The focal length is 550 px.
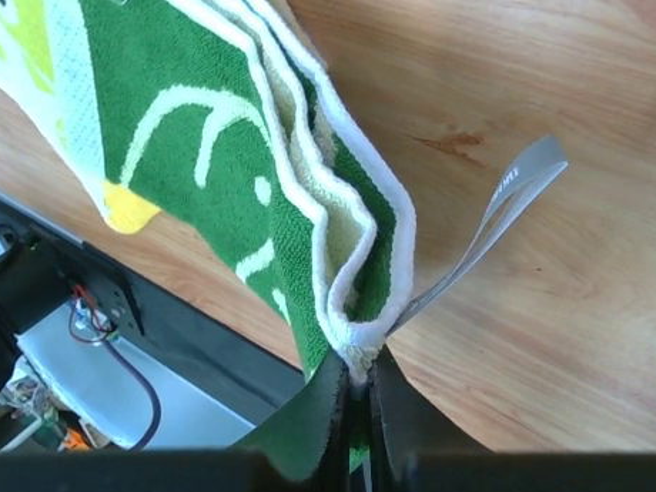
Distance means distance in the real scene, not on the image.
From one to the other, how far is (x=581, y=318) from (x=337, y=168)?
0.345 ft

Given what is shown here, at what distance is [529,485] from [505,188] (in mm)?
154

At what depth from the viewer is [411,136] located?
193 mm

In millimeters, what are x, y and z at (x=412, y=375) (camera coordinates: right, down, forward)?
(45, 68, 285)

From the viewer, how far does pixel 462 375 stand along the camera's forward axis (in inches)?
10.18

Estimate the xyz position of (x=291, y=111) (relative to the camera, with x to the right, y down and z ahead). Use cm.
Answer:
(-1.1, -4.3, 18.0)

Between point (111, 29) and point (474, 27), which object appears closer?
point (474, 27)

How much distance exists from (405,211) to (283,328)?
0.650 feet

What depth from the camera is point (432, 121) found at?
0.606 ft

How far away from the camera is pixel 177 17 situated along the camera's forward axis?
208mm

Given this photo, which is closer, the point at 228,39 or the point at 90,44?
the point at 228,39

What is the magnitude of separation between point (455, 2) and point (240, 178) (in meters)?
0.111

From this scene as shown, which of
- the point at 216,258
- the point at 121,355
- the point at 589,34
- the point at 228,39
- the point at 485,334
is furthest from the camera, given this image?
the point at 121,355

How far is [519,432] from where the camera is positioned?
25.7cm

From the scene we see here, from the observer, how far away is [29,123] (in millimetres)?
379

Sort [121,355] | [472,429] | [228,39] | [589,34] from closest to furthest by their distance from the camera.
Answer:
[589,34] < [228,39] < [472,429] < [121,355]

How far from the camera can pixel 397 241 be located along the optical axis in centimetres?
15.3

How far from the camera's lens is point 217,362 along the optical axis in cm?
42.8

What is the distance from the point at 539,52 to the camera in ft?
0.490

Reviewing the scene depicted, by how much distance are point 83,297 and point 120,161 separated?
0.257 m

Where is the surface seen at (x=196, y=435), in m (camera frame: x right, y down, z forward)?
(-0.141, 0.204, 0.594)

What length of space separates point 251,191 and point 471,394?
14.2 cm

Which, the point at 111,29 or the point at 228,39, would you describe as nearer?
the point at 228,39
